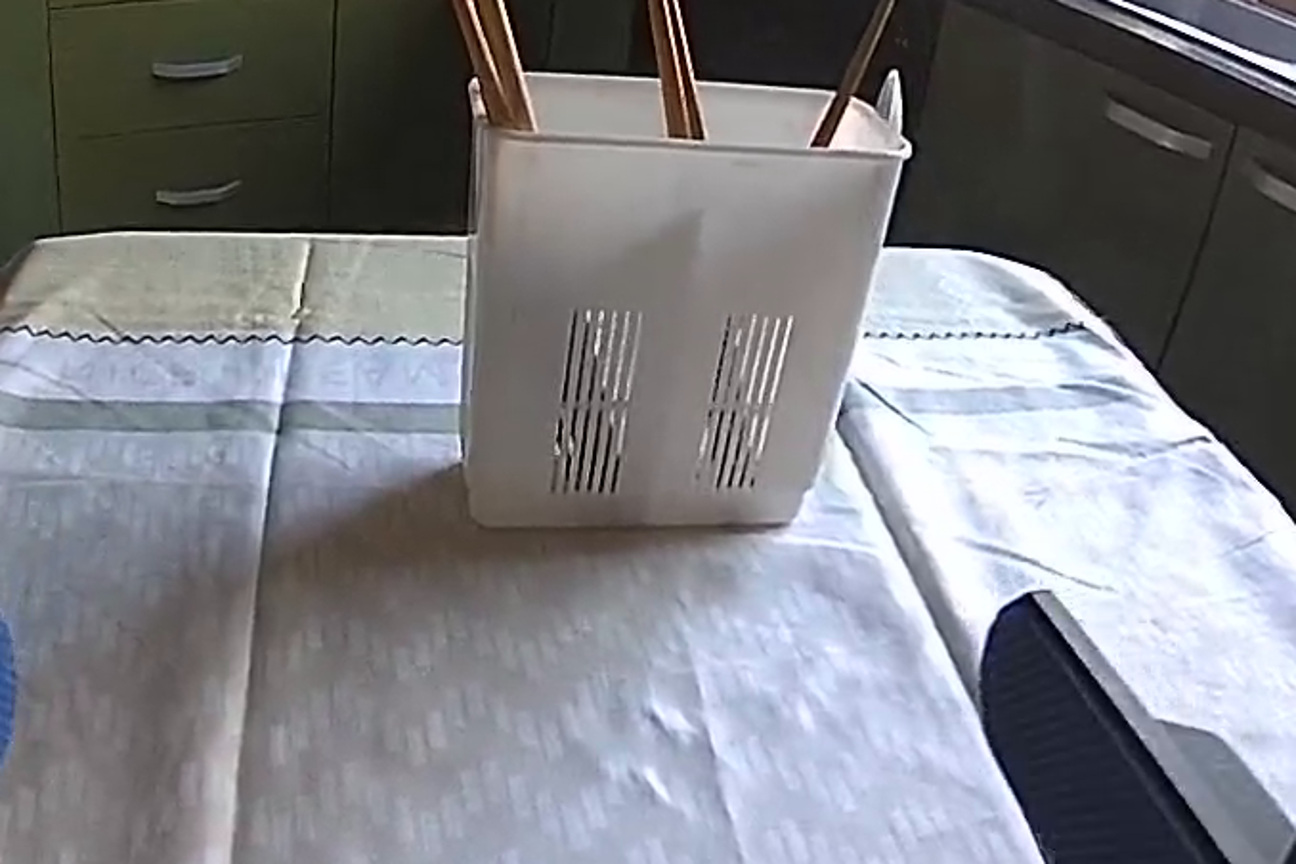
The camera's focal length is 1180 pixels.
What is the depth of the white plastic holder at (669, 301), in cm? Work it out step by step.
Real size ≈ 13.7 cm
Edges: (469, 300), (865, 303)
Size in pixels = √((865 - 469)² + (303 - 300)²) = 396 px
Distance = focal length × real size / size in pixels = 1180 × 13.7 / 396 = 40.8 cm
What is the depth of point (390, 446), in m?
0.476
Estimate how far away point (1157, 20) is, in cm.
104.5
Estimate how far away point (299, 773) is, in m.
0.323
